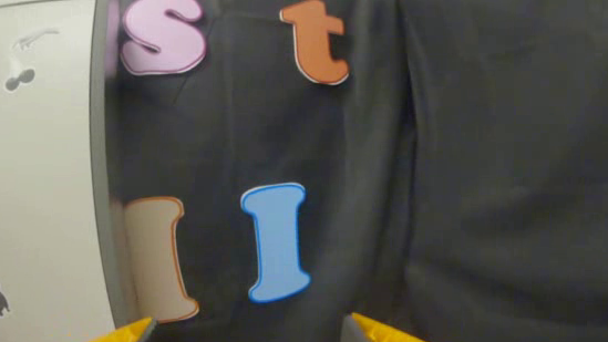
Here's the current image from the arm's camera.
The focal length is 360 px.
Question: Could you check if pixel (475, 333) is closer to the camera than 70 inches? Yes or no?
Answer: yes

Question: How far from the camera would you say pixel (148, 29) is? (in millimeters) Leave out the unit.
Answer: 676

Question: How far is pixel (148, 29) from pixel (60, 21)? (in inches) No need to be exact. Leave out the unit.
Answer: 16

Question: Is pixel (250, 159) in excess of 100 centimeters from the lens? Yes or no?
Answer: no

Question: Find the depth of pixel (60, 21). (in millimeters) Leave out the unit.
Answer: 313

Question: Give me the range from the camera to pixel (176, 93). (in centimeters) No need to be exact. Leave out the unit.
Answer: 71

